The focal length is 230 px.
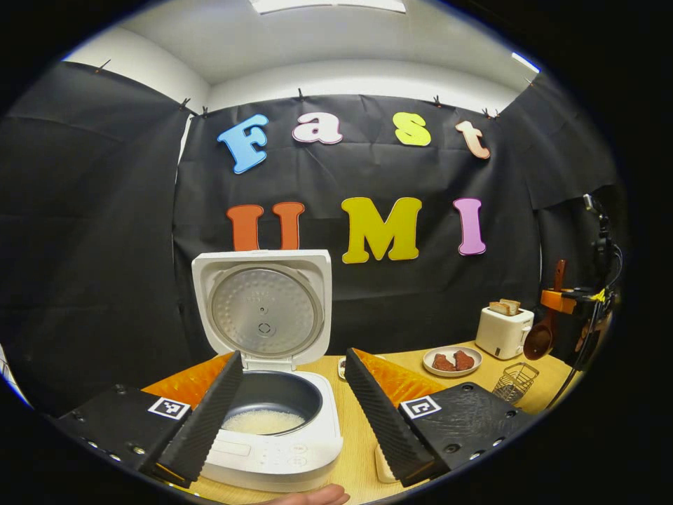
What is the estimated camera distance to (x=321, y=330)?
0.363m

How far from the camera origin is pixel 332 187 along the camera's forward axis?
0.861 m

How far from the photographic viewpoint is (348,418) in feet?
1.147

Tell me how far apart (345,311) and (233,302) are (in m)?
0.585

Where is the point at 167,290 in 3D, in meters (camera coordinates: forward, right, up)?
(0.726, -0.692, -0.182)

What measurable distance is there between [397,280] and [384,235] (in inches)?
8.33

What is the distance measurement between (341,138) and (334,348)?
1.011 meters

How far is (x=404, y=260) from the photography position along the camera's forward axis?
34.52 inches

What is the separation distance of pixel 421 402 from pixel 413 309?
875 millimetres

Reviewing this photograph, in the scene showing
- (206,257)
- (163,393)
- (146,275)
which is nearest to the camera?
(163,393)

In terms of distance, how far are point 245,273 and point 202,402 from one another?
0.939ft

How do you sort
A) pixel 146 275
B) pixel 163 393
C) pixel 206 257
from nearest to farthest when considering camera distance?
1. pixel 163 393
2. pixel 206 257
3. pixel 146 275

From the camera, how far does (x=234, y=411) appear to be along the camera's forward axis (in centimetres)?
30.5

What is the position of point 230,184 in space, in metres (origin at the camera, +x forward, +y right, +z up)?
(0.849, -0.448, 0.338)

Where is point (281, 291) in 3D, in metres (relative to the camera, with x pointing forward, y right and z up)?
(0.345, -0.087, -0.071)

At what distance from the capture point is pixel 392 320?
0.868 meters

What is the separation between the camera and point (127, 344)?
482 millimetres

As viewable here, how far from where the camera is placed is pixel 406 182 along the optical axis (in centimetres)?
86.5

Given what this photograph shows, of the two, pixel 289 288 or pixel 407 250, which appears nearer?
pixel 289 288

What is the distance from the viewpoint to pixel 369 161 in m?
0.863

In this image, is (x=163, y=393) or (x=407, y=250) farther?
(x=407, y=250)

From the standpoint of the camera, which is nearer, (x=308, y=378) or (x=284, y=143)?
(x=308, y=378)

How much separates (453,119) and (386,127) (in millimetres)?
414
